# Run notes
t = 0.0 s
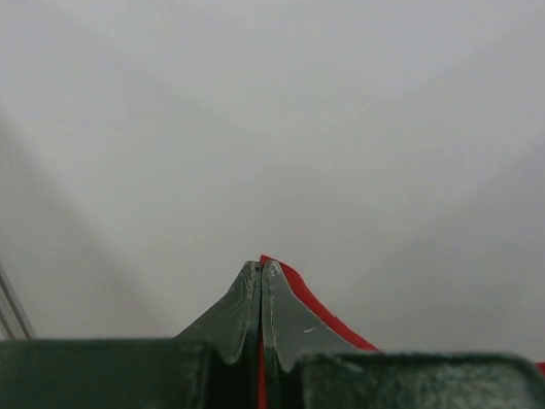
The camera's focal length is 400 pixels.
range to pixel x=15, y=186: 21.1 inches.
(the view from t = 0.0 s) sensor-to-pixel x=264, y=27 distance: 18.3 inches.
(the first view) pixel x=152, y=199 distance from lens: 21.8 inches.
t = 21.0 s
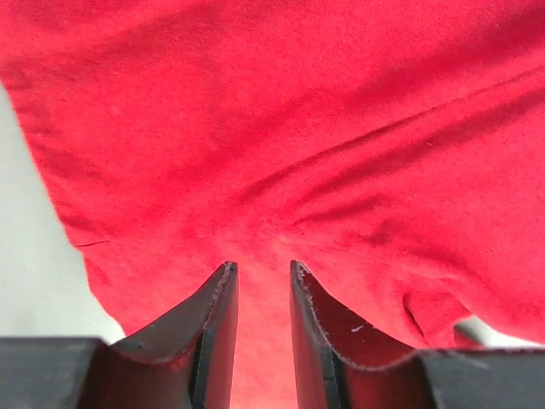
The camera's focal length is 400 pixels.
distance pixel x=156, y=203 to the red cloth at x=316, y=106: 3.3 inches.
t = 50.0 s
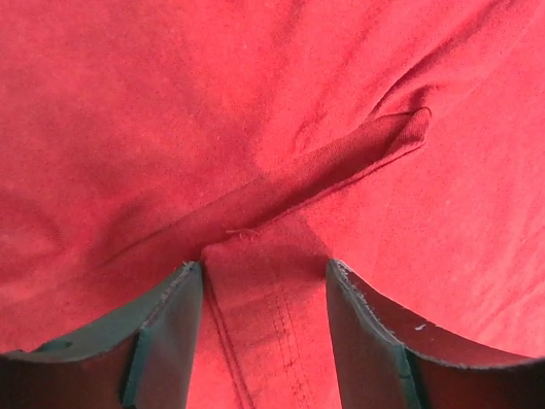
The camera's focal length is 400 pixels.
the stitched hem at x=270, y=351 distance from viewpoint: 6.3 inches.
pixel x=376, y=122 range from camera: 6.3 inches.
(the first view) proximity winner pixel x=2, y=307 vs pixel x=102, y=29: Pixel x=102, y=29.
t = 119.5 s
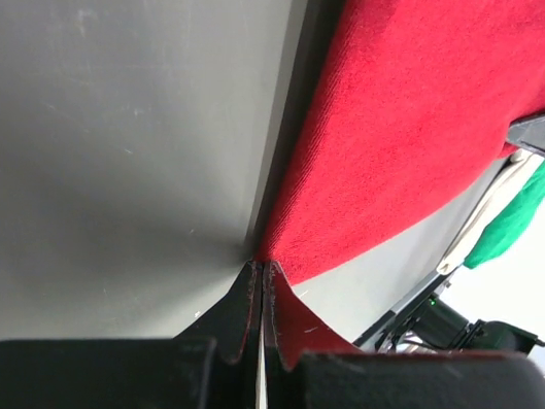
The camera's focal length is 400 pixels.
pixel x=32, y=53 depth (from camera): 2.4 inches.
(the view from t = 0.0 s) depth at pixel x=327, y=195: 22.2 inches.
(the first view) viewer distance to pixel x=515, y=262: 24.7 inches.
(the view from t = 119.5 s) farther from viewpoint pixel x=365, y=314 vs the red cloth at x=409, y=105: Pixel x=365, y=314.
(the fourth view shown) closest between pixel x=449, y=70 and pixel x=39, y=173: Pixel x=39, y=173.
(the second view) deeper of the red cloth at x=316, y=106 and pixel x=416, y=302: Pixel x=416, y=302.
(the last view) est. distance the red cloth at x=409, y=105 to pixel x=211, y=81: 3.8 inches.
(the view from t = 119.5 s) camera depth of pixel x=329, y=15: 4.2 inches.
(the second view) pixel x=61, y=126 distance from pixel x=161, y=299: 3.9 inches.
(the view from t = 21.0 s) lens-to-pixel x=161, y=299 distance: 8.3 inches.
